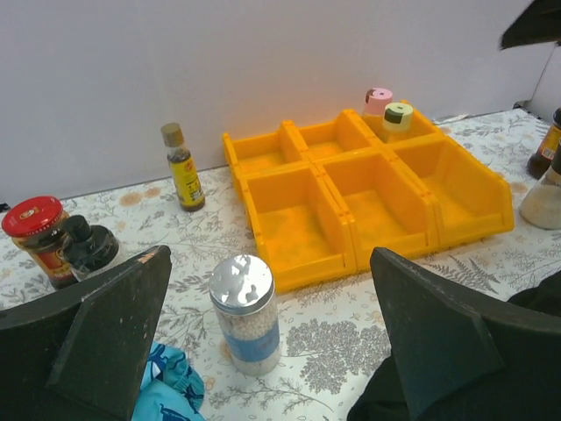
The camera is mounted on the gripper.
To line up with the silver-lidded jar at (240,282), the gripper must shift left.
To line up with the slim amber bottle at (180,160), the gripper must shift left.
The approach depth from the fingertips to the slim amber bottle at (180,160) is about 31.5cm.
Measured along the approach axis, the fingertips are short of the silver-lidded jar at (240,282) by 6.4cm.
